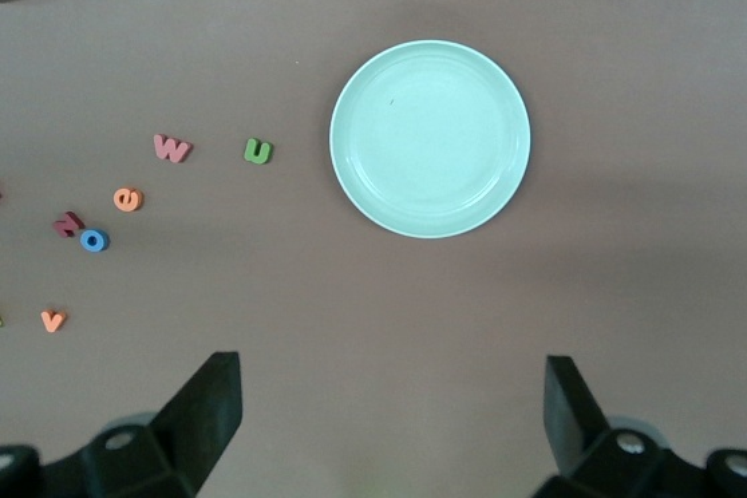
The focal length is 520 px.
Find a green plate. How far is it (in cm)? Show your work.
Position in the image: (429, 137)
Edge pixels: (328, 139), (530, 139)
Size in pixels = 530 - 328 = 202 px
Actual size ~ 20.0 cm
Depth = focal length * actual size / size in pixels = 520 * 20.0 / 202 = 51.5 cm
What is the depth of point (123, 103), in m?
0.533
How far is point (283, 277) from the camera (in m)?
0.577
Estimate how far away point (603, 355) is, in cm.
59.5
